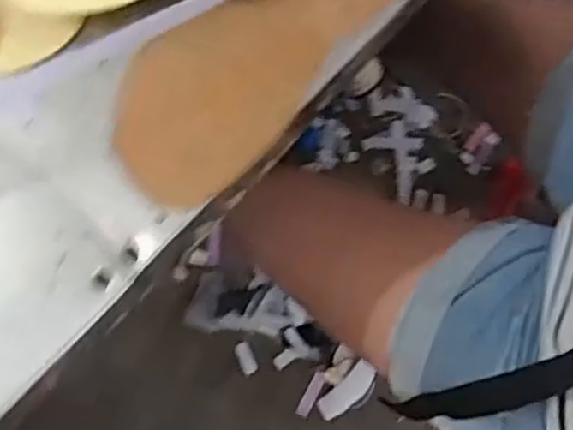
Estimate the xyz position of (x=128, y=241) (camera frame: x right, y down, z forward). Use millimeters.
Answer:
(-95, 14, 419)

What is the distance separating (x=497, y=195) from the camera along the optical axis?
1044 millimetres

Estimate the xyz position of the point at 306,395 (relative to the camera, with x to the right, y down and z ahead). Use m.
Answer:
(0.035, 0.280, 1.091)

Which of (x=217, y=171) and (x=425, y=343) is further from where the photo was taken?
(x=425, y=343)

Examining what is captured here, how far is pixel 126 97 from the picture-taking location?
40.9cm

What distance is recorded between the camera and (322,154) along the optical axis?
3.720ft

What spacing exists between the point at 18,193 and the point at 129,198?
0.236 ft

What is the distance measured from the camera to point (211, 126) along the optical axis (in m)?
0.416

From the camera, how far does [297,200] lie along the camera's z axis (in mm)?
609

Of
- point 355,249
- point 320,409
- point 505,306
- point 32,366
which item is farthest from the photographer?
point 320,409

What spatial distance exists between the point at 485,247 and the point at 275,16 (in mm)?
267

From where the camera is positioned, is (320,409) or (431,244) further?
(320,409)

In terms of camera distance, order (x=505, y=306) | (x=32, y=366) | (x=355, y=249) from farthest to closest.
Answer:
(x=355, y=249)
(x=505, y=306)
(x=32, y=366)

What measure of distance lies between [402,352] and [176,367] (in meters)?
0.644

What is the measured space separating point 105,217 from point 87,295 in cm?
4.7

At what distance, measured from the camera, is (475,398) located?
465mm

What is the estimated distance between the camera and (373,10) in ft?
1.356

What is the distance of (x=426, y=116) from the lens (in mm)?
1118

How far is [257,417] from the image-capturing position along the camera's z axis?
3.605 ft

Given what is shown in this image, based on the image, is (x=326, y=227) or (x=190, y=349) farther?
(x=190, y=349)

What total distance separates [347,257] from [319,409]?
562 mm

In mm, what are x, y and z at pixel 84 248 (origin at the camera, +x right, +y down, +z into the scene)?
(-122, 19, 423)

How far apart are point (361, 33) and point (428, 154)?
72.7 cm
